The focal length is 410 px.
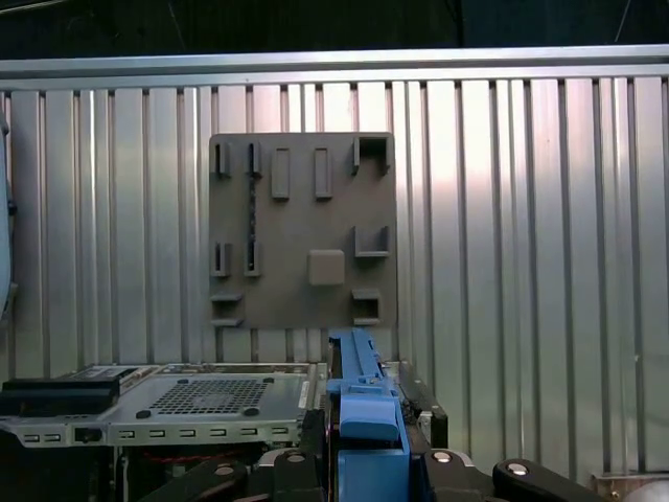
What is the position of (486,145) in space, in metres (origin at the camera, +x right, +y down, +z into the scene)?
(0.172, -0.125, 0.467)

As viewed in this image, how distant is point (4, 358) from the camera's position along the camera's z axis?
0.46m

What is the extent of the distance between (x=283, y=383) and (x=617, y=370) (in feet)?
1.24

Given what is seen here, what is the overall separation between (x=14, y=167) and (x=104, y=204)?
4.42 inches

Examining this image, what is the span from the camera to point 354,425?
12.0cm

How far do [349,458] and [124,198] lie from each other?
0.44 meters

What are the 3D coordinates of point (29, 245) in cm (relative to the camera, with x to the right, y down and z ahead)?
(-34.7, -1.2, 46.5)

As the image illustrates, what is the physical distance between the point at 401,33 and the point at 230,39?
533mm

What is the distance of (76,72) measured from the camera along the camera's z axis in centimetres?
46.9

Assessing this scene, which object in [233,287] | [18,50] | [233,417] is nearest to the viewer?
[233,417]

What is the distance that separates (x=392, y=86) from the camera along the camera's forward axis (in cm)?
47.0

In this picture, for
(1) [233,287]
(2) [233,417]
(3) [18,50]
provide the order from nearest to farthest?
(2) [233,417] < (1) [233,287] < (3) [18,50]

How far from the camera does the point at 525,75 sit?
0.47 m

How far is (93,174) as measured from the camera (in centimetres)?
46.7

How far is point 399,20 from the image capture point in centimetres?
127.5

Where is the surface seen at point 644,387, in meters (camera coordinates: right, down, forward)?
(0.353, 0.150, 0.465)

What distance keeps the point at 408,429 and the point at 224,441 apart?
205 millimetres

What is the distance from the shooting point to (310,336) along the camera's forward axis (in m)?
0.46

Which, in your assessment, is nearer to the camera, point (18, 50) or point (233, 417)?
point (233, 417)

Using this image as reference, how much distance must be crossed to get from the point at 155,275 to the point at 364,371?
1.199 feet

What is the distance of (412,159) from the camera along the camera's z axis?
0.47m

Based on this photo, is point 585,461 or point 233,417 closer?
point 233,417

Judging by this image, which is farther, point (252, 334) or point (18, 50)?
point (18, 50)
